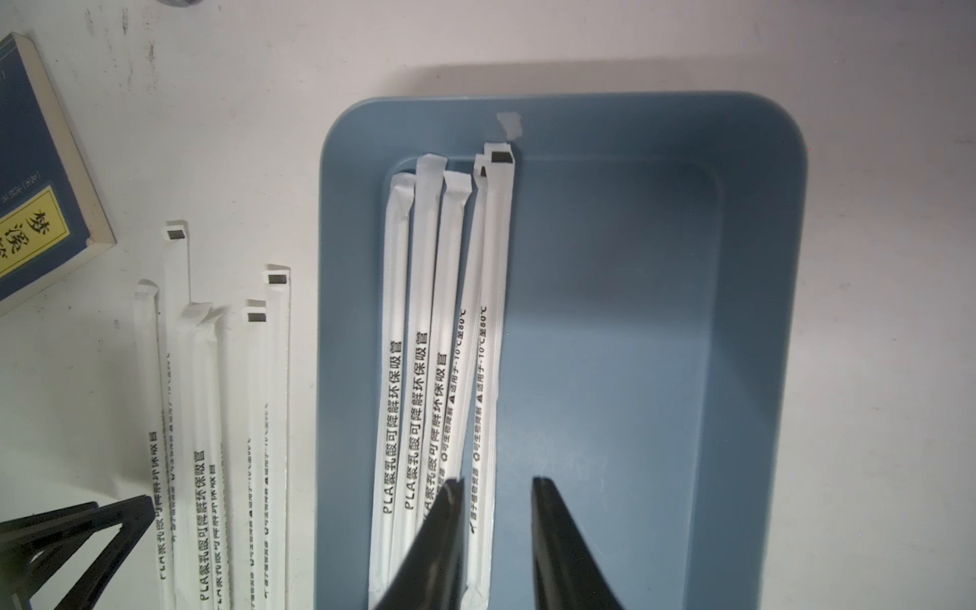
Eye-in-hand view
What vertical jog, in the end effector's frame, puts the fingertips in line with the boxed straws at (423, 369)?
Down 21 millimetres.
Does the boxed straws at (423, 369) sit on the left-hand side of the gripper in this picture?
Yep.
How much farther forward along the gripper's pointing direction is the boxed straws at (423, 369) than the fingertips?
Approx. 83 millimetres.
